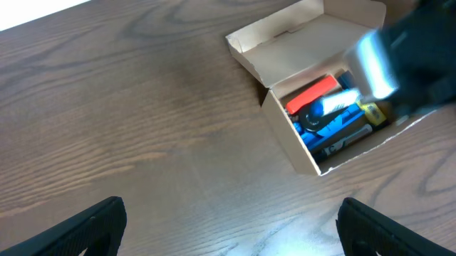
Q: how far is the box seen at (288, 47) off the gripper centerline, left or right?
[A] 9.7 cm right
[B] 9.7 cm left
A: A
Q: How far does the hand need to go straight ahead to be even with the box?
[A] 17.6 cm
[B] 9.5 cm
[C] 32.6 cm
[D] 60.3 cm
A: C
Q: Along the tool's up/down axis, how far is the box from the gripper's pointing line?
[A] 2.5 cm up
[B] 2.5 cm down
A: A
